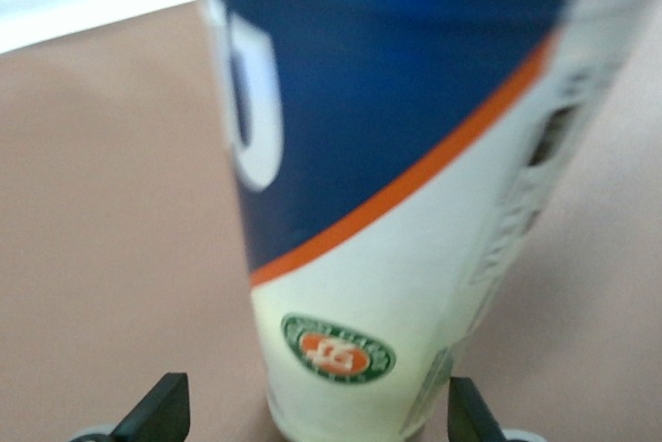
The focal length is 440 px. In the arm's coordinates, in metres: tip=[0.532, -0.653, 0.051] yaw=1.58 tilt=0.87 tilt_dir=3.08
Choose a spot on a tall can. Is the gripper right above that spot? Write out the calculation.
Tall can: pixel (410, 99)
Where the gripper would land: (319, 403)
Offset right in the picture ≈ 0.012 m
Offset up in the picture ≈ -0.008 m, ignoring height (the point only appears above the landing spot because of the viewpoint)
Picture right, in the arm's axes = (cos(yaw), sin(yaw)) = (cos(1.58), sin(1.58)) = (-0.009, 1.000)
Picture up, in the arm's axes = (-sin(yaw), cos(yaw)) = (-1.000, -0.009)
Move = offset right · picture right + offset up · picture up = 0.012 · (-0.009, 1.000) + (-0.008) · (-1.000, -0.009) = (0.008, 0.012) m
Target = tip + move = (0.532, -0.653) + (0.008, 0.012) = (0.540, -0.641) m
Length of the move = √(0.008² + 0.012²) = 0.014 m
Lined up (within 0.02 m)? 0.014 < 0.02, so yes
